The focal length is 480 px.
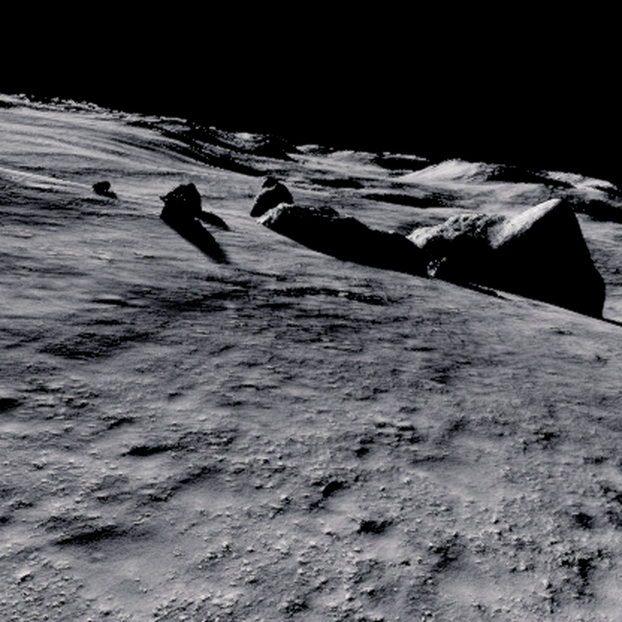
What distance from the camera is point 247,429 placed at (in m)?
9.32

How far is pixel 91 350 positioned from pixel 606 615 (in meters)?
11.2

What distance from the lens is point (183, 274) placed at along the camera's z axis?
58.7 ft

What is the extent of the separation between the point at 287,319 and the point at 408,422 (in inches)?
241

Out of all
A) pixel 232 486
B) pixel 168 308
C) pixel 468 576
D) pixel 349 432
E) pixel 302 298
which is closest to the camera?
pixel 468 576

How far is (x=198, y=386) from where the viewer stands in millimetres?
10686

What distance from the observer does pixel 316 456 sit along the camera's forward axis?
345 inches

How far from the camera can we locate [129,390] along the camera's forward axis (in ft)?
33.2

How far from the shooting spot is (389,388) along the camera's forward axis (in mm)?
11874

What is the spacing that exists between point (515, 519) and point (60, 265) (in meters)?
15.7

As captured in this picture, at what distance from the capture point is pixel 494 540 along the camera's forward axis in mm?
7214

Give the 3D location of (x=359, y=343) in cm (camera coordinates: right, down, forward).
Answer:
(150, 102, 1437)

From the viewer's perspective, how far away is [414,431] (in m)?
10.1

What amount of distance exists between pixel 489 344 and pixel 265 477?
35.0 feet

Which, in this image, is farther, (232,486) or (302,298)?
(302,298)

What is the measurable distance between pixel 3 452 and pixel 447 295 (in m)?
17.7

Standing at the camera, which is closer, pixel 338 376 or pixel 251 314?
pixel 338 376

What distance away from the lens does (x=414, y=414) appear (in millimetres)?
10769

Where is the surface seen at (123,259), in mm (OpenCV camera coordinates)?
(-6870, -1823, 18360)

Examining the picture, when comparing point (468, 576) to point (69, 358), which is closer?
point (468, 576)

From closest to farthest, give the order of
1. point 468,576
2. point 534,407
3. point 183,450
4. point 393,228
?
point 468,576
point 183,450
point 534,407
point 393,228

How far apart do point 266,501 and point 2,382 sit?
608 cm

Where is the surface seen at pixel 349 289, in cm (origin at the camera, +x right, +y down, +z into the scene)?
(160, -82, 1955)
